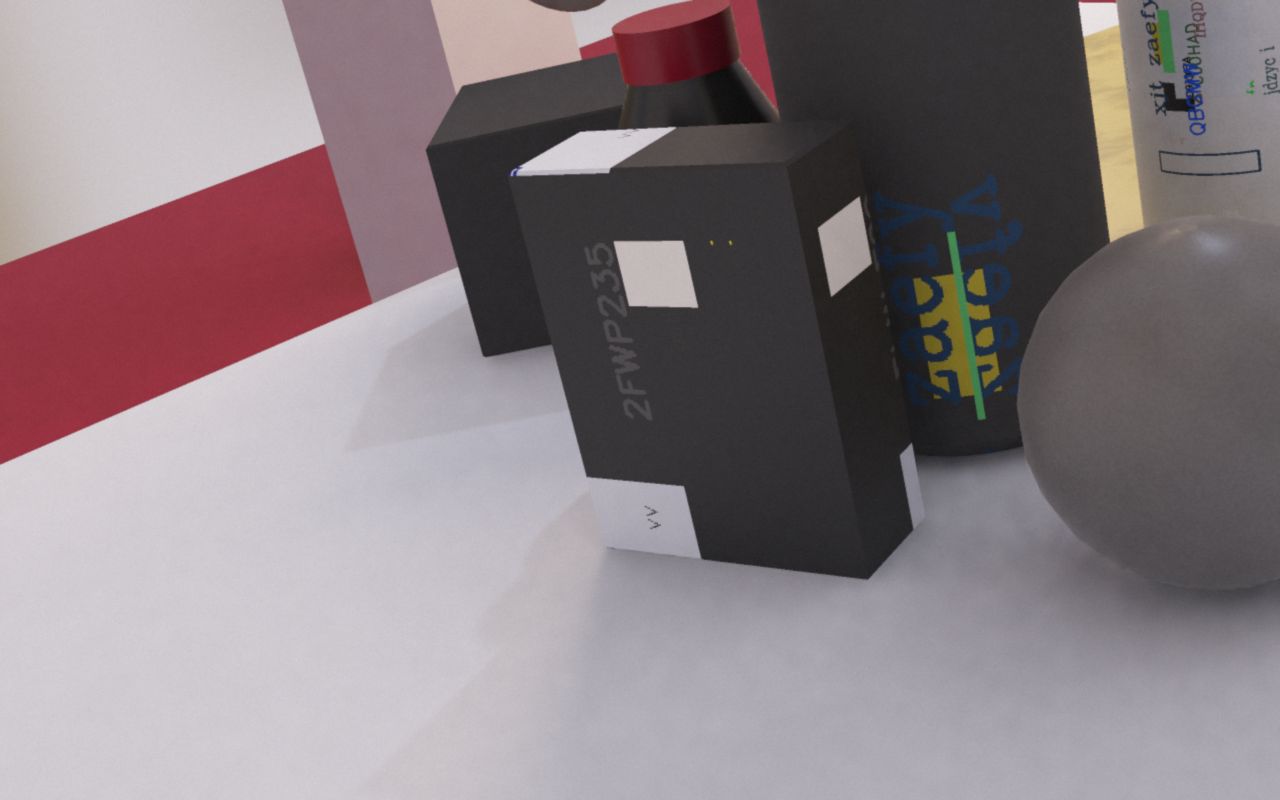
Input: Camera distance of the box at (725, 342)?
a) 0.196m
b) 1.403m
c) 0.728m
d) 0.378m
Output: d
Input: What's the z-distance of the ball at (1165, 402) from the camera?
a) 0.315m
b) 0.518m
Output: a
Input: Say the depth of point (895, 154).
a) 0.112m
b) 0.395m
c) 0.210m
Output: b
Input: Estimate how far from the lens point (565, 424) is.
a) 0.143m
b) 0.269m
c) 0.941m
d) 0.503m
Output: d
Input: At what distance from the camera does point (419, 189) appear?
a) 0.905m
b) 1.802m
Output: b
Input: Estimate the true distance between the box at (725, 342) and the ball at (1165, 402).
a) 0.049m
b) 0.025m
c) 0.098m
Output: c
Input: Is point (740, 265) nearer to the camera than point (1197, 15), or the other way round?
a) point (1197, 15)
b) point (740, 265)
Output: b
